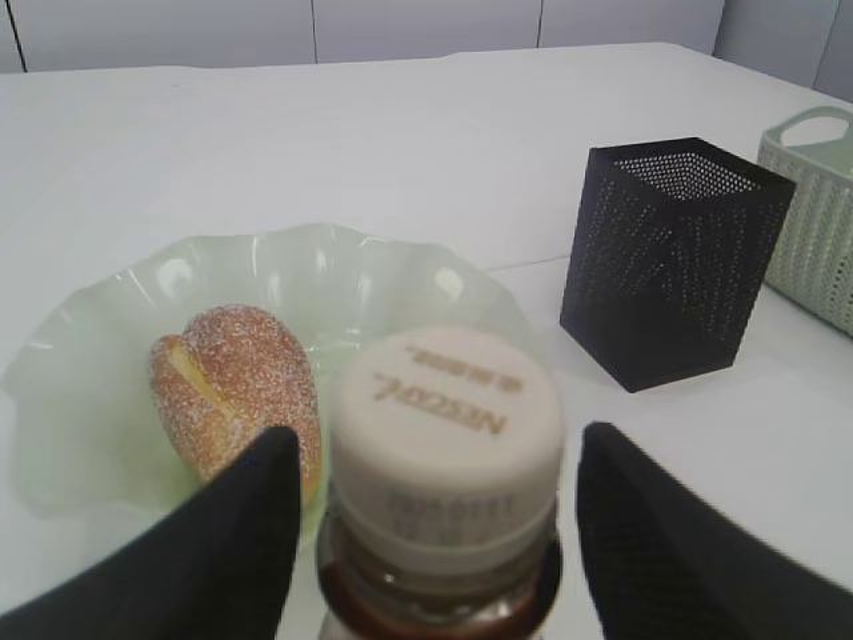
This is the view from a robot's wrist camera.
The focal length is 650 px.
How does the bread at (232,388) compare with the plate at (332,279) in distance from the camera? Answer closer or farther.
Closer.
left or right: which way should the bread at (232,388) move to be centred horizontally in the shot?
Right.
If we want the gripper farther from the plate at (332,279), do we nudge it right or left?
Right.
